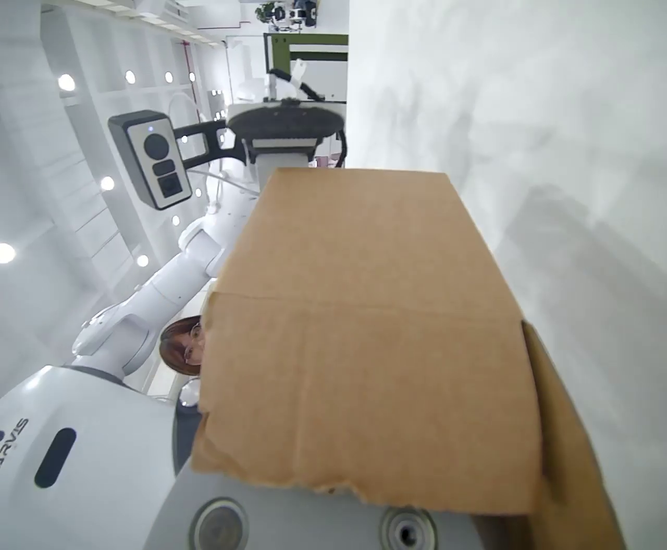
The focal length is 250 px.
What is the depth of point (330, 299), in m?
0.061
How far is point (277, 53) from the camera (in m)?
0.708
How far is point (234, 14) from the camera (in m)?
4.829
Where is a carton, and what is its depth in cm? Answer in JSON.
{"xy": [365, 337], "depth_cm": 5.5}
